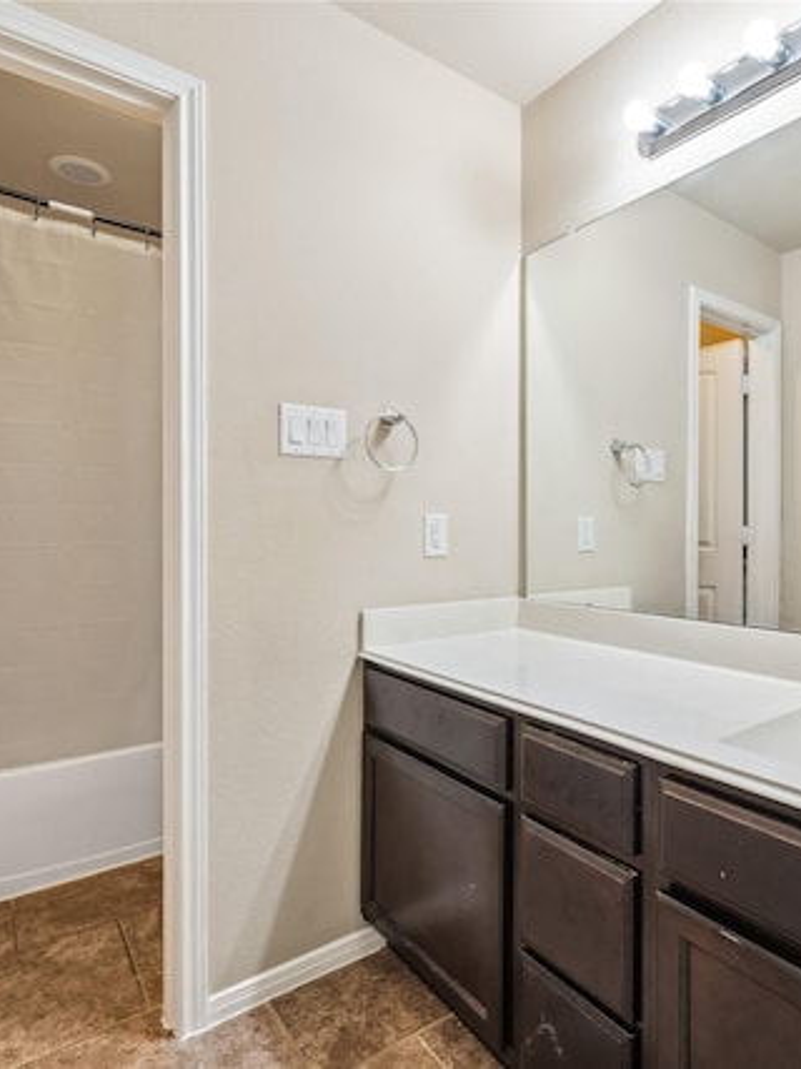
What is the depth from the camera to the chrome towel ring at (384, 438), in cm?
179.2
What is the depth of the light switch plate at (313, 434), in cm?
167.7
